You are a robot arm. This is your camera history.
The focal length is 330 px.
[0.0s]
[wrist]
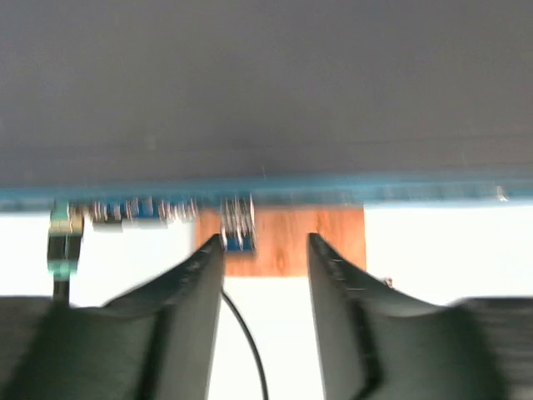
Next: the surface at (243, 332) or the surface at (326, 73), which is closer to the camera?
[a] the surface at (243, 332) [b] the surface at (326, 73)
b
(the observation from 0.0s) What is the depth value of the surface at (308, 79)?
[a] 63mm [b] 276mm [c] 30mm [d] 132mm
d
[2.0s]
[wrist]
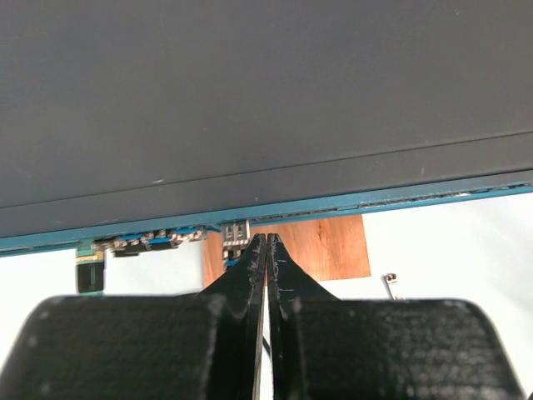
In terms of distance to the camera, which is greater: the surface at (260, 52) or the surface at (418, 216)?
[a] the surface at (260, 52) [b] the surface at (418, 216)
b
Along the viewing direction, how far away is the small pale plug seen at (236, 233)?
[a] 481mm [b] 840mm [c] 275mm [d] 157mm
d
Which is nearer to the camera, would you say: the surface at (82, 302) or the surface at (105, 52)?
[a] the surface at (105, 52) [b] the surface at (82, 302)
b
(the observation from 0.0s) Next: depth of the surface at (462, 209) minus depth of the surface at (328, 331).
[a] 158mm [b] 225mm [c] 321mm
c
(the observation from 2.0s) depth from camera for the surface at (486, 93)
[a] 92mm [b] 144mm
b
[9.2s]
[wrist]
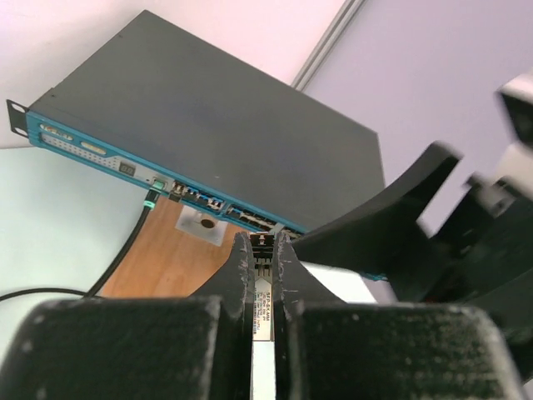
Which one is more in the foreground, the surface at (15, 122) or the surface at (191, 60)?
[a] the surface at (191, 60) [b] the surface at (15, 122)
b
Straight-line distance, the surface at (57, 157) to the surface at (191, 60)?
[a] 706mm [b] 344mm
b
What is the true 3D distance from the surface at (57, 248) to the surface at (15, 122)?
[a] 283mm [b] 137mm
a
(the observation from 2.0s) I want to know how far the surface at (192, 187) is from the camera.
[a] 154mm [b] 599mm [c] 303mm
a
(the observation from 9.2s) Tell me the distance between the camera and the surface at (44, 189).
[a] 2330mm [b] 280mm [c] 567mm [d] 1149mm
c
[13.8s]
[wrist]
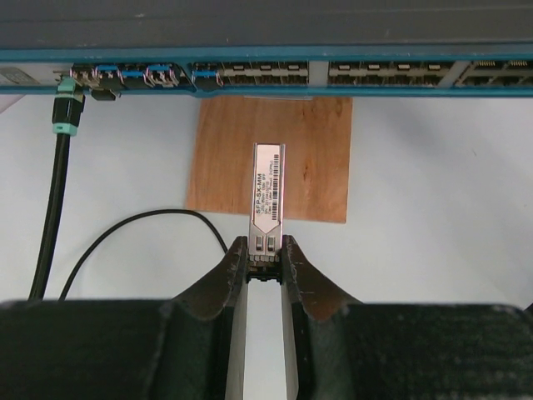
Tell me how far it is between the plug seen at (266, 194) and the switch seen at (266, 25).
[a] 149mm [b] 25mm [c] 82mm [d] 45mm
c
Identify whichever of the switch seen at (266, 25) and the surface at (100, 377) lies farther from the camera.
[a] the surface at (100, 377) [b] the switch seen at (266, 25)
b
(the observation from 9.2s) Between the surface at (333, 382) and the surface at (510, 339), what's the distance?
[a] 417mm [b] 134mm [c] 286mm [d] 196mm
b
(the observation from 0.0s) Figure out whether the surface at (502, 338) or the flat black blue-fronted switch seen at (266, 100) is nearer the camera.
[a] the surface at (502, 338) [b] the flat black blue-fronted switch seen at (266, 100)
a
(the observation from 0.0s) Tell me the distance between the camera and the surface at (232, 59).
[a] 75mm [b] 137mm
b
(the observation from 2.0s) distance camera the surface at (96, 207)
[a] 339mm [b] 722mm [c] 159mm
c
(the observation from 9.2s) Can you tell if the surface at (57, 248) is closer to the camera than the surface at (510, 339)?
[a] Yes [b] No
b
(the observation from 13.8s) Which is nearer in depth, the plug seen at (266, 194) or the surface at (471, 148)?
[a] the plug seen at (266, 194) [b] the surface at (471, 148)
a
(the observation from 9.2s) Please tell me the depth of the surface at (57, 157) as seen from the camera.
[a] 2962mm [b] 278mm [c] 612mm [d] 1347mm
c
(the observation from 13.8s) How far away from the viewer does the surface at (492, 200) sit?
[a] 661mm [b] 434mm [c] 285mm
b
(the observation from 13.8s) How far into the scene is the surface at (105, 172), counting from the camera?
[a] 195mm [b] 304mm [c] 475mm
c
